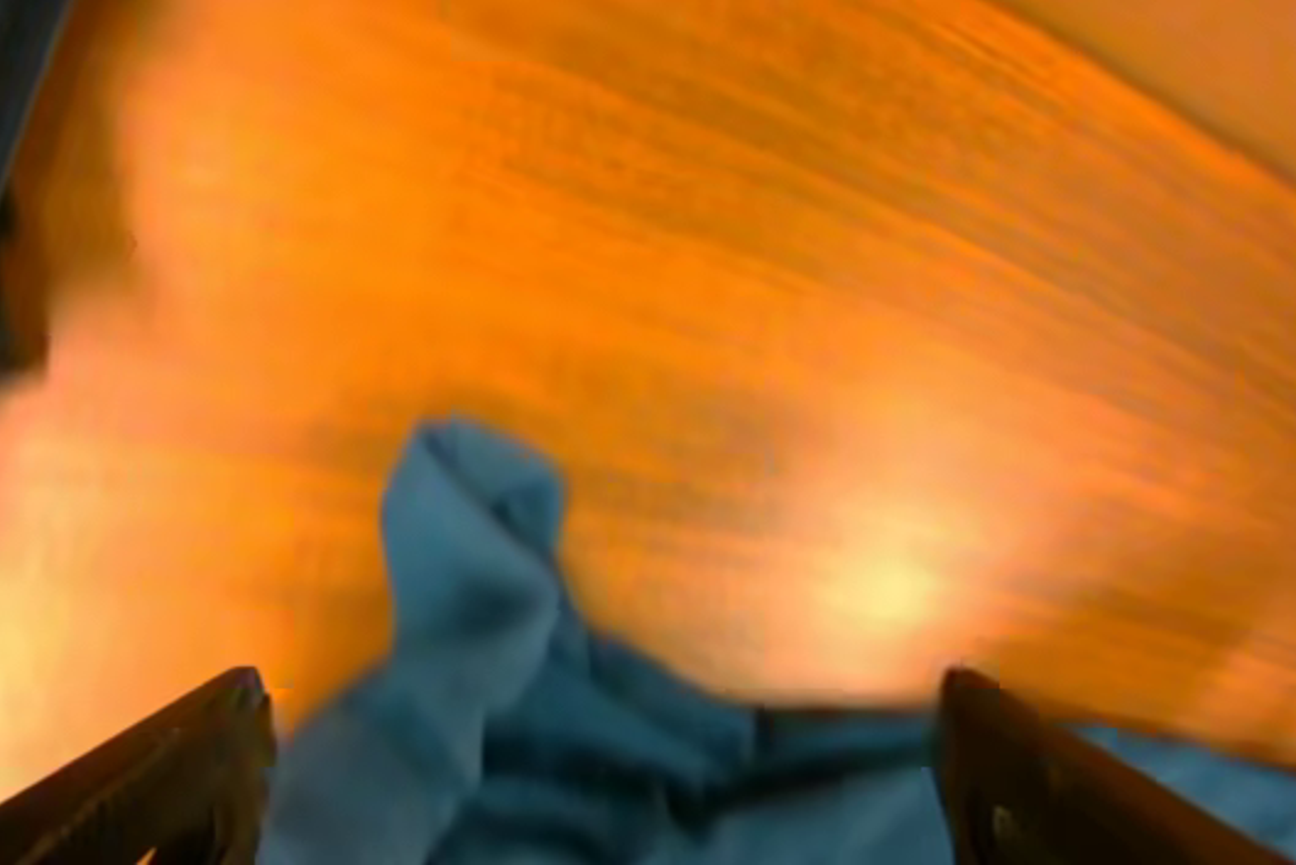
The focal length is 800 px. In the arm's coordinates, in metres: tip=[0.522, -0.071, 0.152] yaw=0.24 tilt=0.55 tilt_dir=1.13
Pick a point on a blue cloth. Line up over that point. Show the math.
Blue cloth: pixel (518, 746)
Going straight down, the gripper lands at: (416, 514)
Offset right in the image ≈ 0.034 m
Offset up in the image ≈ -0.080 m
Image right, in the arm's axes = (cos(yaw), sin(yaw)) = (cos(0.24), sin(0.24)) = (0.971, 0.238)
Image up, in the arm's axes = (-sin(yaw), cos(yaw)) = (-0.238, 0.971)
Move = offset right × image right + offset up × image up = 0.034 × (0.971, 0.238) + (-0.080) × (-0.238, 0.971) = (0.052, -0.070) m
New position = tip + move = (0.522, -0.071) + (0.052, -0.070) = (0.574, -0.141) m
Distance to move = √(0.052² + (-0.070)²) = 0.087 m
Lined up already (within 0.02 m)? 0.087 ≥ 0.02, so no
